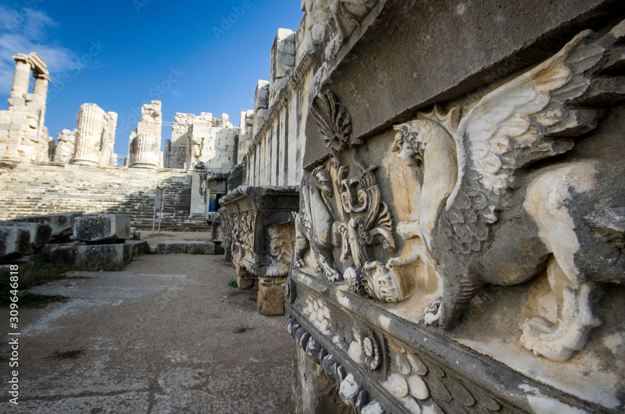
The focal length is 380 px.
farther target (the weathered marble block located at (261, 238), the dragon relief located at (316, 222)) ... the weathered marble block
